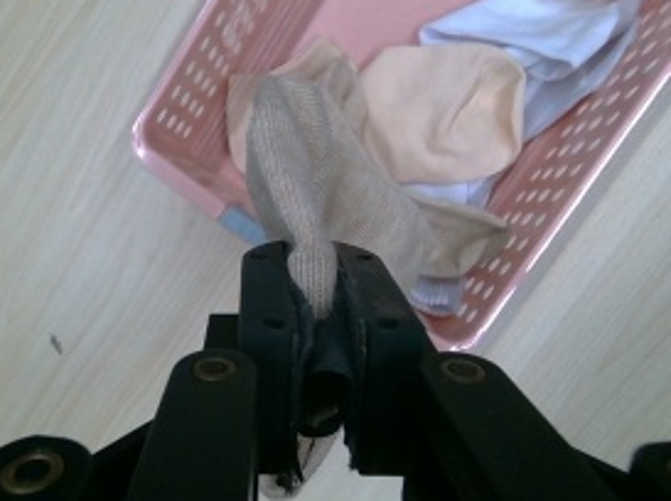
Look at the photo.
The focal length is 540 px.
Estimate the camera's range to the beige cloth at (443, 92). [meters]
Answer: Depth: 0.311 meters.
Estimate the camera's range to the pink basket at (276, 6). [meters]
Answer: Depth: 0.340 meters.
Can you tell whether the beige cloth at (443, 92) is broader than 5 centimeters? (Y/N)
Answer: Y
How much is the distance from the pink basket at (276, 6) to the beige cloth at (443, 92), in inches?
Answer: It comes to 4.7 inches.
